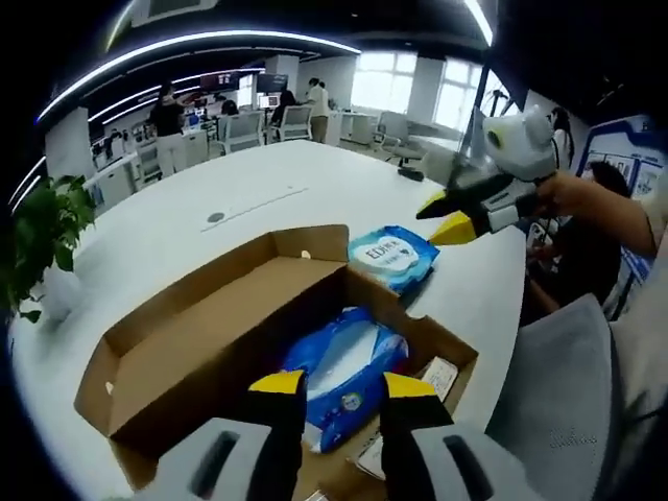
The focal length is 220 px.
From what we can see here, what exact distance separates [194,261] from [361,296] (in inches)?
11.70

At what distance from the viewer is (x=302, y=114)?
2336mm

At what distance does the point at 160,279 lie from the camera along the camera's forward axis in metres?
0.279

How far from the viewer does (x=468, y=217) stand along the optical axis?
0.183m

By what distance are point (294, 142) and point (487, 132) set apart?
1.071 m

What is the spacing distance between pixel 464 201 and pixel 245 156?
89.5cm

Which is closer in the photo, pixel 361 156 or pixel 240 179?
pixel 240 179

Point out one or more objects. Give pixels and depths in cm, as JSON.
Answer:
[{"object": "big white table", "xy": [314, 193], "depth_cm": 52.6}, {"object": "brown cardboard shoe box", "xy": [209, 334], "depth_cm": 16.1}, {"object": "blue wipes pack", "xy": [339, 381], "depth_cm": 16.0}, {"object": "small round grommet", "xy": [215, 217], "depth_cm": 41.7}]

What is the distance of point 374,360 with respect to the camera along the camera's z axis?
0.176 m

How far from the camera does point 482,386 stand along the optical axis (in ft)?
0.690

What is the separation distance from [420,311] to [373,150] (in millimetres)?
4177

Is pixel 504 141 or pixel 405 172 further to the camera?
pixel 405 172

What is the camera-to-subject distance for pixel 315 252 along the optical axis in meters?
0.254

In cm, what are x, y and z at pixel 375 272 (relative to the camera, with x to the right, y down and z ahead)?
(3.9, 0.1, 27.4)

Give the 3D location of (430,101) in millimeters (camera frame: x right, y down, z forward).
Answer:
(1696, -3333, 3092)

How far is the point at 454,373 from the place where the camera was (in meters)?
0.164

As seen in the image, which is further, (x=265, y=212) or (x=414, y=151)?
(x=414, y=151)

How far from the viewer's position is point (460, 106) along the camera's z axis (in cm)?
279.9
